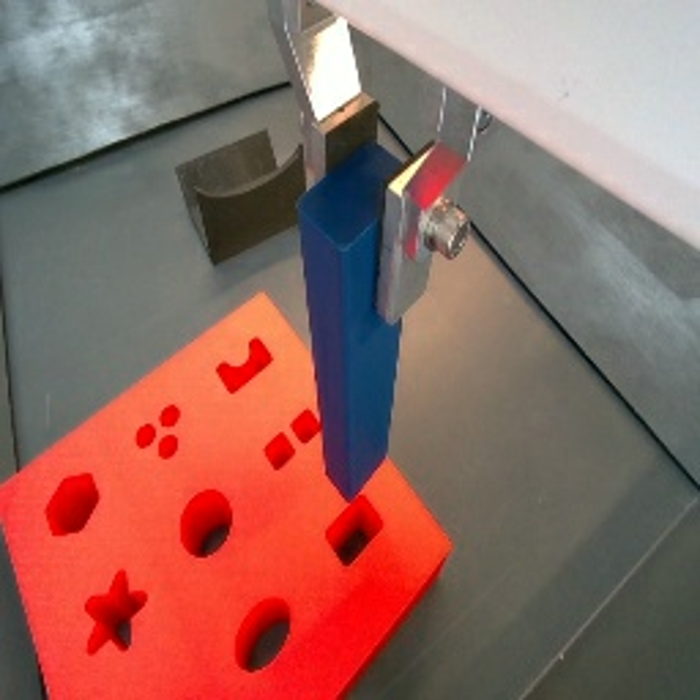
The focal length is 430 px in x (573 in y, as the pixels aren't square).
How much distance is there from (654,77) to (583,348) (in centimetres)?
41.8

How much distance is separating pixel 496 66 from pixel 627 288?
0.42m

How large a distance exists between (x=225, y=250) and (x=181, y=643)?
310mm

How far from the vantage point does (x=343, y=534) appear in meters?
0.32

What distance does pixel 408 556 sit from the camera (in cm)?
28.3

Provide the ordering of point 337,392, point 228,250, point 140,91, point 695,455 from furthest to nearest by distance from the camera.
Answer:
point 140,91 > point 228,250 > point 695,455 > point 337,392

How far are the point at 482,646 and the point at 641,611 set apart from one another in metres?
0.10

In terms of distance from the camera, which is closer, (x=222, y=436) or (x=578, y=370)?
(x=222, y=436)

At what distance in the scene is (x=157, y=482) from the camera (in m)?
0.30

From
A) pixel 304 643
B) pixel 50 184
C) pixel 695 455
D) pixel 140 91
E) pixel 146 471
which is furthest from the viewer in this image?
pixel 140 91

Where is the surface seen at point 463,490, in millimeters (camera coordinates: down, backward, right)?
(87, -358, 102)

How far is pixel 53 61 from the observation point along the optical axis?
1.771ft

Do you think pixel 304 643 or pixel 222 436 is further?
pixel 222 436

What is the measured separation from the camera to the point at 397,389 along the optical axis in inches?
15.88

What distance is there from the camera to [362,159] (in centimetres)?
13.0

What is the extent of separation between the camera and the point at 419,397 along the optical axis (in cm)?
39.9

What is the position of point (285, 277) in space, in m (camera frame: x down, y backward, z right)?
(-0.062, -0.470, -0.061)

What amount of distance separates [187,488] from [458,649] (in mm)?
210

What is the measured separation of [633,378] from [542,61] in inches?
16.32

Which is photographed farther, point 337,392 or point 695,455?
point 695,455

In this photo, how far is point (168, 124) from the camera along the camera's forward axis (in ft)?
1.96

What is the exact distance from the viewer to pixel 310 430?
1.136 ft

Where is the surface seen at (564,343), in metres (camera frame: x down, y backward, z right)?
(-0.007, -0.432, 0.226)
